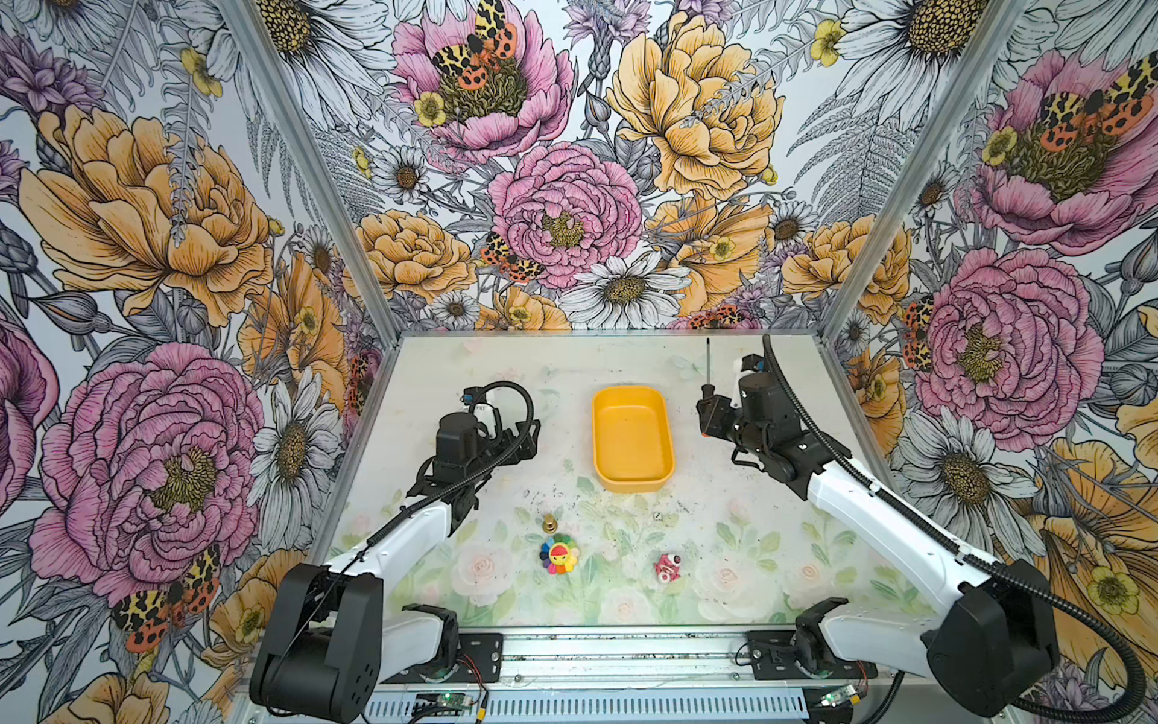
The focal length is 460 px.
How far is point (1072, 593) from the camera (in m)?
0.649
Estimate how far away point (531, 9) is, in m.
0.746
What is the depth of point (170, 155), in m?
0.613
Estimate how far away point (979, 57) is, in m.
0.761
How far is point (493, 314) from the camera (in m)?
1.232
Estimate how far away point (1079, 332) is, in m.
0.637
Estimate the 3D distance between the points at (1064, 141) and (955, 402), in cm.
43.1
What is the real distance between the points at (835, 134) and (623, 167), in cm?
41.3
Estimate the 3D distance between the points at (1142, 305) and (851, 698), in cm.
66.7
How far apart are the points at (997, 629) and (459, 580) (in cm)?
75.6
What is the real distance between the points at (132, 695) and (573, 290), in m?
1.006
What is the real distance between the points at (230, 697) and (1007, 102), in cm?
156.0
